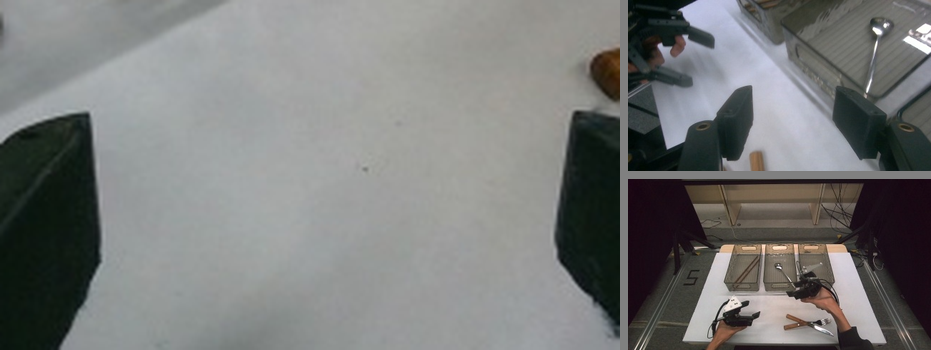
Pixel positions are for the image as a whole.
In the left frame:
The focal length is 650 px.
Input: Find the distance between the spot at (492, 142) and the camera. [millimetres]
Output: ~192 mm
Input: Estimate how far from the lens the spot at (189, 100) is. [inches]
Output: ~7.2 in
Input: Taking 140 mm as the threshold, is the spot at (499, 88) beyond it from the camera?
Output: yep
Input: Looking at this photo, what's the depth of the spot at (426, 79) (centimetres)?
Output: ~20.3 cm
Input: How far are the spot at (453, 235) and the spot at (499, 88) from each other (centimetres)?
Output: ~6.0 cm
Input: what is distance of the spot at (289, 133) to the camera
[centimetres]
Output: ~18.1 cm
